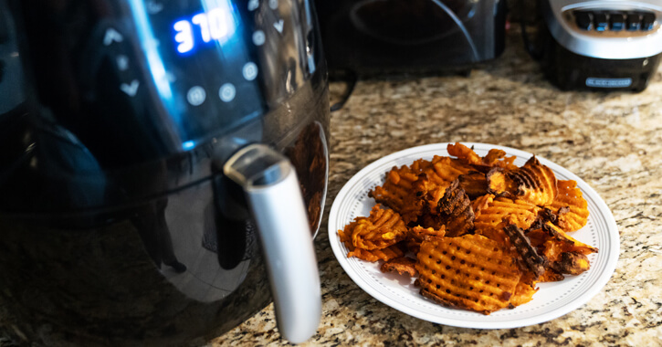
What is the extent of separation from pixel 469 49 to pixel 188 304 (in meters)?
0.74

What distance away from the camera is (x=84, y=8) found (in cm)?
36

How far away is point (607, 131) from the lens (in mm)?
954

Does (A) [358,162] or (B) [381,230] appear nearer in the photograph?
(B) [381,230]

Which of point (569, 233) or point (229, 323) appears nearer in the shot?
point (229, 323)

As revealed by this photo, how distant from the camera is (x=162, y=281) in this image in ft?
1.55

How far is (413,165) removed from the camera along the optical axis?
0.80 metres

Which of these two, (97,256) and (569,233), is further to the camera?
(569,233)

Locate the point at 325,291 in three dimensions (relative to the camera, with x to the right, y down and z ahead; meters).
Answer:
(-0.01, 0.14, 0.69)

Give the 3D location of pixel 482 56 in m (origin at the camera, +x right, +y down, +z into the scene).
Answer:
(0.28, -0.22, 1.04)

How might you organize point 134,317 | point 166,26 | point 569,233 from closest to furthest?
point 166,26
point 134,317
point 569,233

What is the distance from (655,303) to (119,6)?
637 mm

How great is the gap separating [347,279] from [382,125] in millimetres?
384

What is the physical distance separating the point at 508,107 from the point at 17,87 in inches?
33.4

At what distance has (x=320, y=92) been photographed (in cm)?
55

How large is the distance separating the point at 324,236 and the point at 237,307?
9.9 inches

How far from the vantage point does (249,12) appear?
0.43 meters

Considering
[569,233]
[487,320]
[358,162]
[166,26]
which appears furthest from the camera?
[358,162]

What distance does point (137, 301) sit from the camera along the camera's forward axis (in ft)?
1.55

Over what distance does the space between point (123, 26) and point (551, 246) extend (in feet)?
1.63

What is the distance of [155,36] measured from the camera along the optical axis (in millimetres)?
381

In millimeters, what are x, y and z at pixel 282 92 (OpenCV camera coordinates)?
(-40, -67, 473)

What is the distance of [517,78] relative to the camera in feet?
3.64
